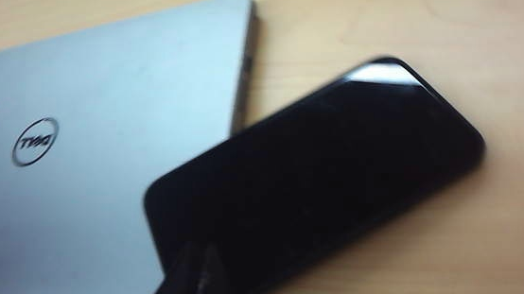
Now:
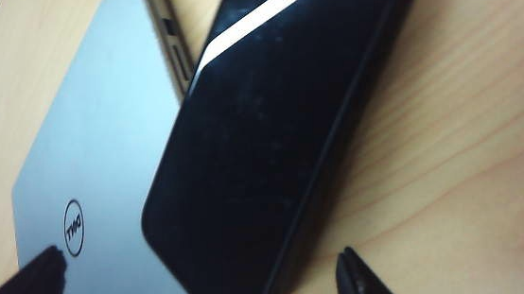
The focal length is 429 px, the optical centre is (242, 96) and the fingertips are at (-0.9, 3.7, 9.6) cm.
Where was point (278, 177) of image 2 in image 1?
[293, 232]
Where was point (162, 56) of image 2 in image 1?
[235, 82]
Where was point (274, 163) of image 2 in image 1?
[296, 221]
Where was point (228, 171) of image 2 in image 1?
[253, 202]
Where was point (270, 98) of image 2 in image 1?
[315, 175]
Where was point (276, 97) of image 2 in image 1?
[322, 178]
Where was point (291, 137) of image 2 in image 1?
[319, 212]
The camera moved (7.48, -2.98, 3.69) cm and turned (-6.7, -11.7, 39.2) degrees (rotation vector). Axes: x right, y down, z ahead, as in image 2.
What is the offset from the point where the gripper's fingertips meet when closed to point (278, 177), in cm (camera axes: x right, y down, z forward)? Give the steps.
In image 1: (293, 232)
Lens distortion: small
Without the rotation = (293, 232) rotated by (6.7, 11.7, -39.2) degrees = (439, 95)
Disparity in x = 439 - 278 = 161 px
Pixels from centre = 439 - 242 = 197 px
Depth = (focal length × move right - pixels from centre × move ahead) / disparity = (429 × 7.48 - 197 × 3.69) / 161 = (3208.92 - 726.93) / 161 = 2481.99 / 161 = 15.4 cm
Right of the camera = (x - centre x) × depth / focal length = (278 - 242) × 15.4 / 429 = 1.3 cm
Down from the camera = (y - centre y) × depth / focal length = (177 - 96) × 15.4 / 429 = 2.9 cm
Offset = (right, down, depth) - fingertips = (1.3, 2.9, 15.4) - (-0.9, 3.7, 9.6) = (2.2, -0.8, 5.8) cm
Between the fingers? no
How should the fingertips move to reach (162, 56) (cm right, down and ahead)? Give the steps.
In image 1: (235, 82)
Lens distortion: small
Without the rotation = (235, 82) rotated by (6.7, 11.7, -39.2) degrees = (293, 13)
Disparity in x = 293 - 162 = 131 px
Pixels from centre = 293 - 242 = 51 px
Depth = (focal length × move right - pixels from centre × move ahead) / disparity = (429 × 7.48 - 51 × 3.69) / 131 = (3208.92 - 188.19) / 131 = 3020.73 / 131 = 23.1 cm
Right of the camera = (x - centre x) × depth / focal length = (162 - 242) × 23.1 / 429 = -4.3 cm
Down from the camera = (y - centre y) × depth / focal length = (56 - 96) × 23.1 / 429 = -2.2 cm
Offset = (right, down, depth) - fingertips = (-4.3, -2.2, 23.1) - (-0.9, 3.7, 9.6) = (-3.4, -5.9, 13.5) cm
Between the fingers? no
